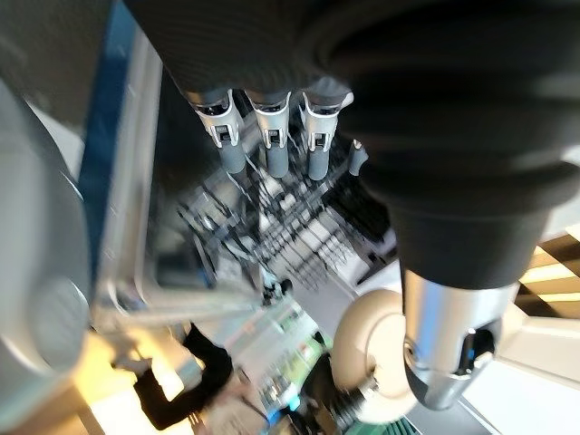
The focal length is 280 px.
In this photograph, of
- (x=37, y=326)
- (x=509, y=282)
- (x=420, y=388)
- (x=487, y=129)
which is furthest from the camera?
(x=37, y=326)

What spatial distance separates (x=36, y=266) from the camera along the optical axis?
18.5cm

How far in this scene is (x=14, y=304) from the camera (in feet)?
0.546

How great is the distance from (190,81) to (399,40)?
0.072m

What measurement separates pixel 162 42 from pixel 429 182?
7.9 centimetres

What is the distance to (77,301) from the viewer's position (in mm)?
198

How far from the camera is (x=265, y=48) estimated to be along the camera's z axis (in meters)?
0.070

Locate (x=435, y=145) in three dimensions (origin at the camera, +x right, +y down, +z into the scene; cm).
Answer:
(2.6, -1.7, 5.4)

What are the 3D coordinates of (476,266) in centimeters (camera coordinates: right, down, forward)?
(4.2, 0.7, 6.6)

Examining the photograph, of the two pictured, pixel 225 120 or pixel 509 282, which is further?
pixel 225 120

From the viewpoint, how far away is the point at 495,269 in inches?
2.55

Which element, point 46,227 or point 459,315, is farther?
point 46,227

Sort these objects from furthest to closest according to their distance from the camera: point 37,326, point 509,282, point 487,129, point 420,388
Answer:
point 37,326 → point 420,388 → point 509,282 → point 487,129

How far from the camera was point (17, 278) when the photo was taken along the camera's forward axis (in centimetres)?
17.3

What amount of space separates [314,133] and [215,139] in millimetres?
53

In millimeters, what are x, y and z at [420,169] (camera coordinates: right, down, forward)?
(26, -14, 59)

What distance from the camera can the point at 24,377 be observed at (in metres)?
0.160

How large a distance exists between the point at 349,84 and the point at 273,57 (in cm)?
2.4

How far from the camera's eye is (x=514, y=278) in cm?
6.8

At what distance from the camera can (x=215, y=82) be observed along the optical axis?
9.3 centimetres

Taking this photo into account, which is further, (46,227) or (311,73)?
(46,227)

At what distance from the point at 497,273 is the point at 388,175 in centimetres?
3.4

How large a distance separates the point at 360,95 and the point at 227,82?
5.1 centimetres
